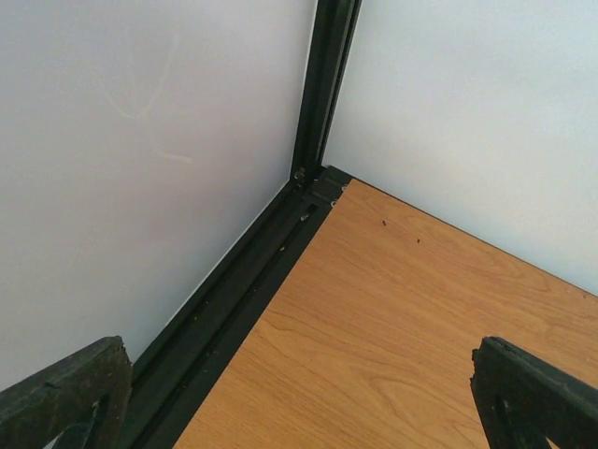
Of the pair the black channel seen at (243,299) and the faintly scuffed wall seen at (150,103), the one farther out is the black channel.
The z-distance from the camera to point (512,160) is 340 mm.
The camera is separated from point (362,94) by 376 mm.
